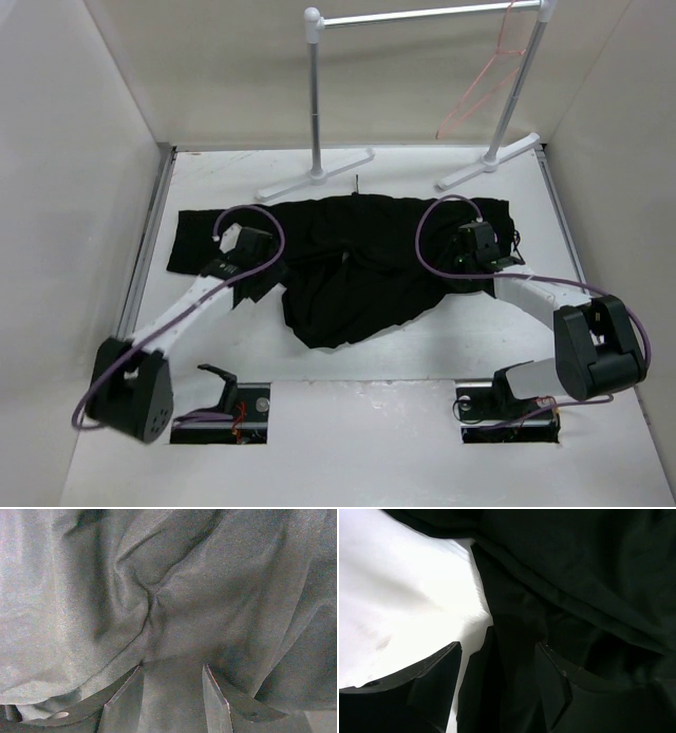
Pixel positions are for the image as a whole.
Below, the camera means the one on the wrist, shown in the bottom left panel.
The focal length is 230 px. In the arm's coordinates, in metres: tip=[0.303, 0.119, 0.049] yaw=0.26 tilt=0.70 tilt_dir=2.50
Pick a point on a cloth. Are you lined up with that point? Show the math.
Cloth: at (183, 626)
Spot straight below the gripper: (173, 666)
Error right in the image ≈ 0.009 m
Error up in the image ≈ 0.030 m
Image right, in the arm's axes = (cos(yaw), sin(yaw)) = (cos(0.26), sin(0.26)) = (0.966, 0.257)
Image up, in the arm's axes = (-sin(yaw), cos(yaw)) = (-0.257, 0.966)
Move = error right × image right + error up × image up = 0.009 × (0.966, 0.257) + 0.030 × (-0.257, 0.966) = (0.001, 0.031) m
New position = tip + move = (0.303, 0.119) + (0.001, 0.031) = (0.304, 0.150) m
Distance to move = √(0.001² + 0.031²) = 0.031 m
Lined up (within 0.02 m)? 0.031 ≥ 0.02, so no
